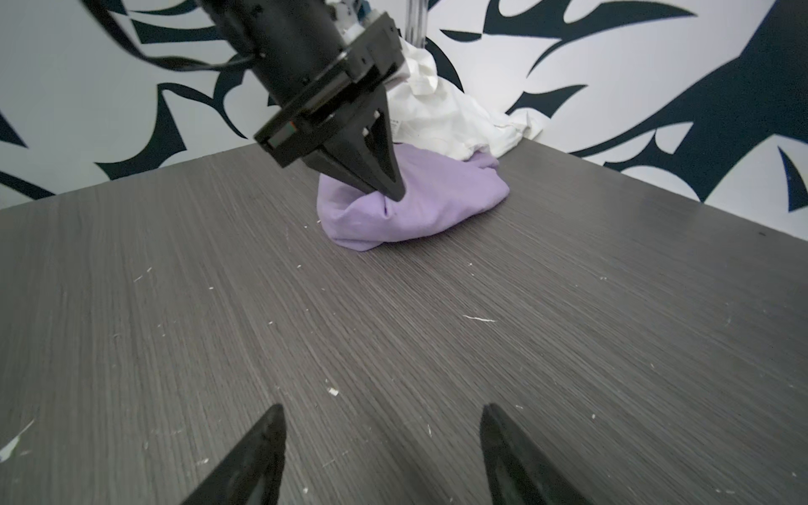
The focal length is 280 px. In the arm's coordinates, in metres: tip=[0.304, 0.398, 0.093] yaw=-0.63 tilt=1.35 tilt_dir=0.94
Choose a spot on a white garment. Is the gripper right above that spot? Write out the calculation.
White garment: pixel (439, 120)
Spot straight below the gripper: (385, 488)
Gap right in the picture ≈ 0.086 m
Gap up in the picture ≈ 0.415 m
Picture right, in the arm's axes = (cos(yaw), sin(yaw)) = (cos(-0.63), sin(-0.63)) = (0.808, -0.589)
Picture up, in the arm's axes = (-sin(yaw), cos(yaw)) = (0.589, 0.808)
Move = gap right × picture right + gap up × picture up = 0.086 × (0.808, -0.589) + 0.415 × (0.589, 0.808) = (0.314, 0.285) m
Goal = tip + move = (0.304, 0.398) + (0.314, 0.285) = (0.618, 0.683) m
Distance to move = √(0.314² + 0.285²) = 0.424 m
Lined up (within 0.02 m)? 0.424 ≥ 0.02, so no
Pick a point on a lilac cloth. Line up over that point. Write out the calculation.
Lilac cloth: pixel (453, 190)
Spot straight below the gripper: (385, 488)
Gap right in the picture ≈ 0.070 m
Gap up in the picture ≈ 0.217 m
Picture right, in the arm's axes = (cos(yaw), sin(yaw)) = (cos(-0.63), sin(-0.63)) = (0.808, -0.589)
Picture up, in the arm's axes = (-sin(yaw), cos(yaw)) = (0.589, 0.808)
Move = gap right × picture right + gap up × picture up = 0.070 × (0.808, -0.589) + 0.217 × (0.589, 0.808) = (0.184, 0.134) m
Goal = tip + move = (0.304, 0.398) + (0.184, 0.134) = (0.488, 0.532) m
Distance to move = √(0.184² + 0.134²) = 0.228 m
Lined up already (within 0.02 m)? 0.228 ≥ 0.02, so no
